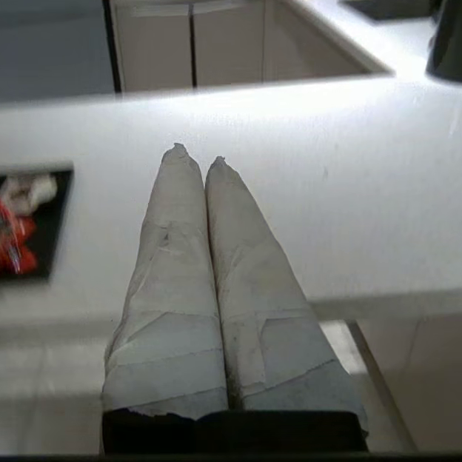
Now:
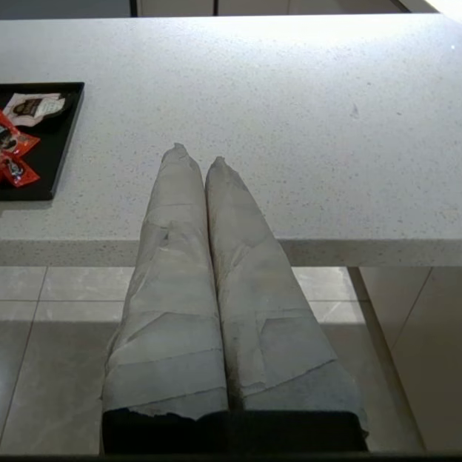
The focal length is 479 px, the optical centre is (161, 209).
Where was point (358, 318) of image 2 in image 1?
[360, 367]
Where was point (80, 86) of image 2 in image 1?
[70, 168]
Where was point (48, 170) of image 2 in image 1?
[45, 252]
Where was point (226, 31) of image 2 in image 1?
[203, 105]
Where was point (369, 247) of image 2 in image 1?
[352, 304]
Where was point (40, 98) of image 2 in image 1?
[34, 184]
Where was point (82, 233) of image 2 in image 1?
[80, 311]
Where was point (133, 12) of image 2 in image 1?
[117, 87]
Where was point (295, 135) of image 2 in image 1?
[271, 201]
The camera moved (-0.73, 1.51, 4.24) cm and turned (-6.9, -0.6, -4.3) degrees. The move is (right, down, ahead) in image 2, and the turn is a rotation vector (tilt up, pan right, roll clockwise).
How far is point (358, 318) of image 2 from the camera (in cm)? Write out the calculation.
Same point in image 1: (360, 367)
Lens distortion: small
Without the rotation = (360, 367) rotated by (6.9, 0.6, 4.3) degrees = (349, 320)
Parallax in x = 349 - 358 = -9 px, too small to triangulate
Depth by eye ≈ 140.0 cm
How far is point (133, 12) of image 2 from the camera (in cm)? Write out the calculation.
Same point in image 1: (117, 87)
Lens distortion: small
Without the rotation = (117, 87) rotated by (6.9, 0.6, 4.3) degrees = (132, 21)
Parallax in y = 21 - 12 = 9 px, too small to triangulate
Depth by eye ≈ 207.6 cm
